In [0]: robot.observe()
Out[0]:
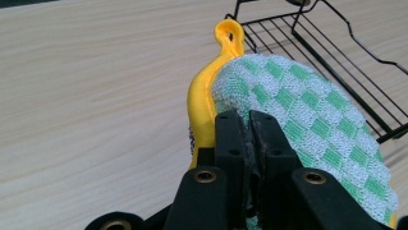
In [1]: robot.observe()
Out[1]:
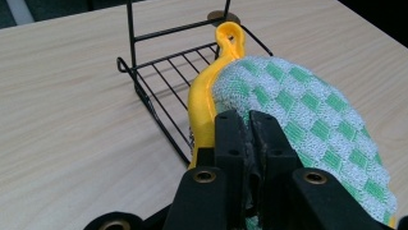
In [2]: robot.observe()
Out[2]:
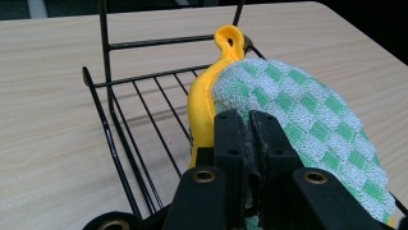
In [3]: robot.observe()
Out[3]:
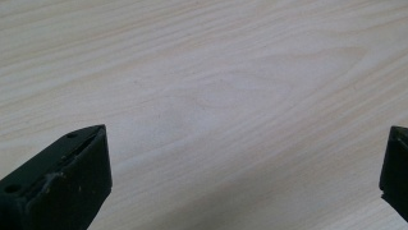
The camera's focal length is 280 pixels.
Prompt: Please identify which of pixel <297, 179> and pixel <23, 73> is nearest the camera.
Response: Pixel <297, 179>.

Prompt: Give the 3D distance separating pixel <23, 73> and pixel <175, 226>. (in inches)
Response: 5.3 inches.

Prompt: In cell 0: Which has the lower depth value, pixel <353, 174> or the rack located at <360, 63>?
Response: Pixel <353, 174>.

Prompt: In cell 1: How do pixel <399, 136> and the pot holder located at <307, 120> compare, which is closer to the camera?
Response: The pot holder located at <307, 120>.

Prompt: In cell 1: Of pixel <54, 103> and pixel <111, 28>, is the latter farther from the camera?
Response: Yes.

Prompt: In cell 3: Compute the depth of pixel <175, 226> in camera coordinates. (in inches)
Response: 5.7 inches.

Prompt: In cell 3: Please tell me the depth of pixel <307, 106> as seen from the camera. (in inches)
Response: 6.6 inches.

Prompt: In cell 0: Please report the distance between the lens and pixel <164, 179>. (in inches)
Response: 9.7 inches.

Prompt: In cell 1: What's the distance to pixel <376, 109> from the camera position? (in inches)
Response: 13.2 inches.

